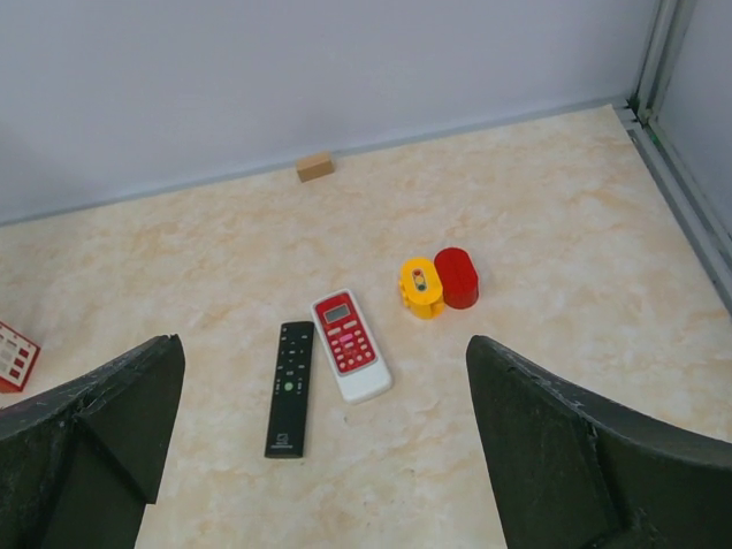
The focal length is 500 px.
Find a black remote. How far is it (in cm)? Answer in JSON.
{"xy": [291, 382], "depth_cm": 52.8}
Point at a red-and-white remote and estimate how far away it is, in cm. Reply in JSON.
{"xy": [356, 358], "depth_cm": 52.2}
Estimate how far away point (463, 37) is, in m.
0.624
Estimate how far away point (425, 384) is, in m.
0.504
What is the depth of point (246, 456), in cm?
50.6
